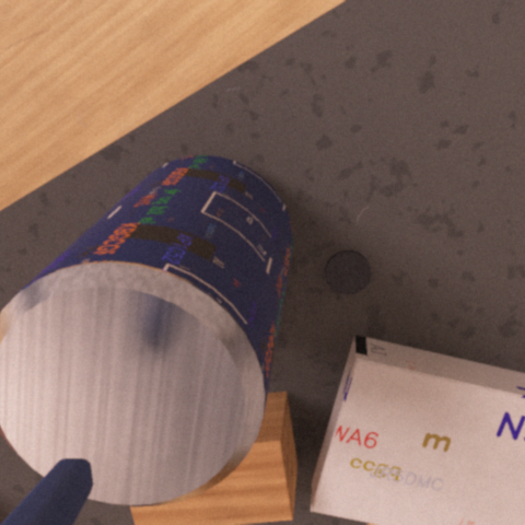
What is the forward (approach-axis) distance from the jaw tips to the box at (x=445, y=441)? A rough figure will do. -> The box at (x=445, y=441): 0.13 metres.
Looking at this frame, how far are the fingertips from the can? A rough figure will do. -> approx 0.05 metres
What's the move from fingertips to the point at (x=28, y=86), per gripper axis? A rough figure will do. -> Approximately 0.12 metres left, 0.06 metres up and 0.15 metres forward.
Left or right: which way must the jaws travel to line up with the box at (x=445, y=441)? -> Pretty sure it's right.
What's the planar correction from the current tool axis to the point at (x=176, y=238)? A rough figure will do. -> 0.04 metres left and 0.03 metres up, roughly.
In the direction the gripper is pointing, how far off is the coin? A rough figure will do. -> The coin: 0.15 metres.
